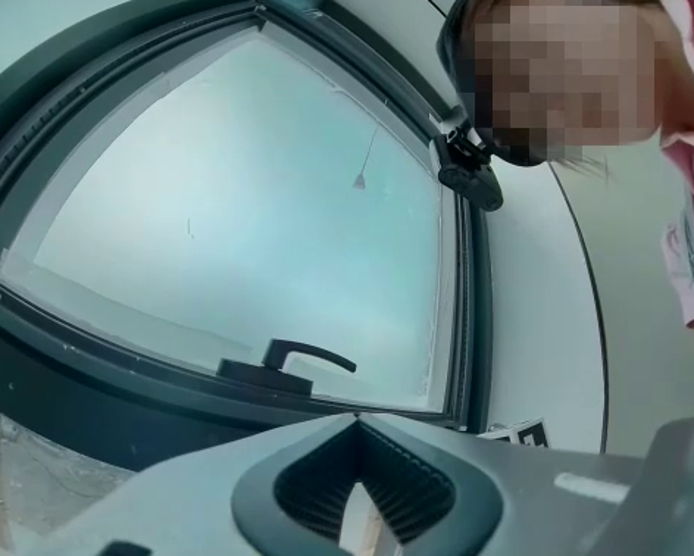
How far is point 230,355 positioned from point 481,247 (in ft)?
2.130

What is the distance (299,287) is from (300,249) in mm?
63

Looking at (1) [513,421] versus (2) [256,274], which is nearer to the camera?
(2) [256,274]

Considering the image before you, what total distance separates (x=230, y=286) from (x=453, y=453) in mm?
290

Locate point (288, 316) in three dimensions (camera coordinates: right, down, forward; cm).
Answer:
(-8.3, 5.5, 30.9)

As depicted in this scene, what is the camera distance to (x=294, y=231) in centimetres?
35.2

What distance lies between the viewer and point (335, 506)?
7.0 cm

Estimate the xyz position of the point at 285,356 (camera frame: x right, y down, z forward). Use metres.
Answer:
(-0.076, 0.095, 0.257)

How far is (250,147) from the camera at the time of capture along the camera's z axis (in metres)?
0.339

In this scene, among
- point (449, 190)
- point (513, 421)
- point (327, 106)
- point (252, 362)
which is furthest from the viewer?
point (449, 190)

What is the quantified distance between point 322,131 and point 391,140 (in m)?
0.272

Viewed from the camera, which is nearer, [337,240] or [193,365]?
[193,365]

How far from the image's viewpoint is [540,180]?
0.551 metres

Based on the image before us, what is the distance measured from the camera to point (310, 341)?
1.047 ft

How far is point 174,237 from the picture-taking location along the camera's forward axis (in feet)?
0.797

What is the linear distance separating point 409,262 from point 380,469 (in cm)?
48.1

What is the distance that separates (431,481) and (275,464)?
53mm

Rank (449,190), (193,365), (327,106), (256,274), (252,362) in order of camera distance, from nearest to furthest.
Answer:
1. (193,365)
2. (252,362)
3. (256,274)
4. (327,106)
5. (449,190)

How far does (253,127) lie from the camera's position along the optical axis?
1.155ft

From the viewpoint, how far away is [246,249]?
297 millimetres

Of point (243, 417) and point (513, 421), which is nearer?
point (243, 417)

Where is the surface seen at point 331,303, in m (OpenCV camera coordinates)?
(-0.025, 0.042, 0.359)

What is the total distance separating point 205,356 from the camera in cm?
22.9
